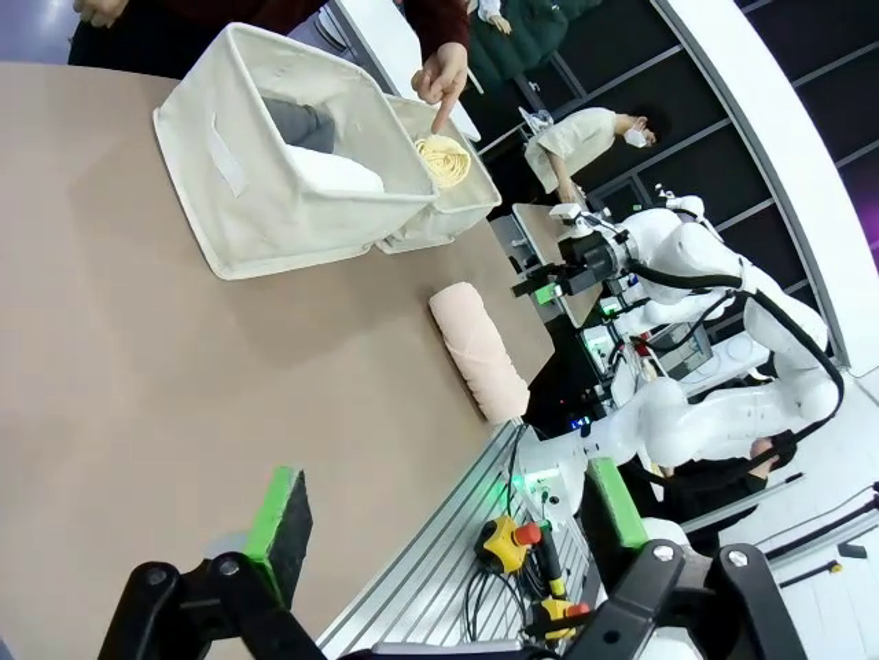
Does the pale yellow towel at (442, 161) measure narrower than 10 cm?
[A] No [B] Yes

B

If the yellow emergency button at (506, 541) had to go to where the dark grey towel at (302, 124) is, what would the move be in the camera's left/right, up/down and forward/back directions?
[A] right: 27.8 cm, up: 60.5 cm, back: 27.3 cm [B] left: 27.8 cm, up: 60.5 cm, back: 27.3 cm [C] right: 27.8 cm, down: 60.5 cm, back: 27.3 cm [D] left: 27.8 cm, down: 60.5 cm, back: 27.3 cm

B

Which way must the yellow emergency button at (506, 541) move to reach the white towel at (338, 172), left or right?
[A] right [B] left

B

